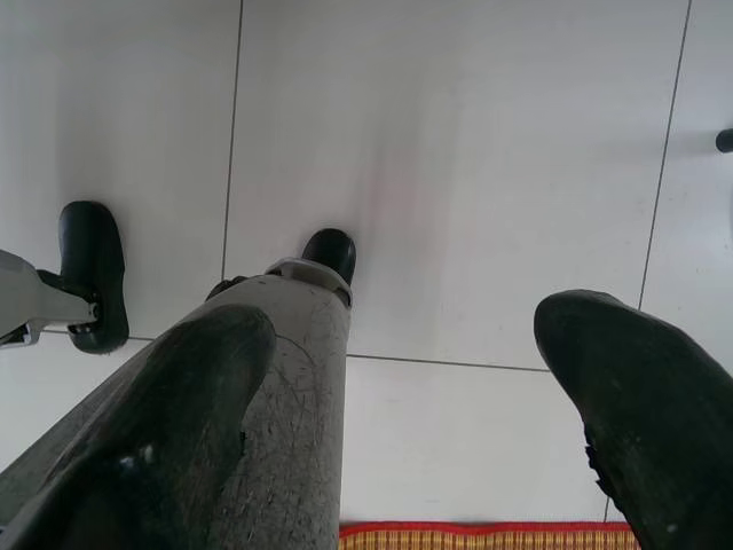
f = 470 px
Question: Looking at this photo, what's the depth of point 212,399, in cm? No need to be exact. Number only.
Answer: 7

Question: Estimate the camera's range to point 593,259. [cm] No need to be exact. Number only.
Answer: 58

Question: Which of these is closer to the viewer: point 614,306 or point 568,135?
Answer: point 614,306

Question: Compare the depth of point 694,28 and point 196,350. Which is farther?
Answer: point 694,28

Question: What's the depth of point 172,344 in this frame, in cm? No need to be exact. Number only.
Answer: 8

Question: Report the point-to-point distance between point 196,350 and point 212,399. [cm] No need to be exact. Number only.
Answer: 1

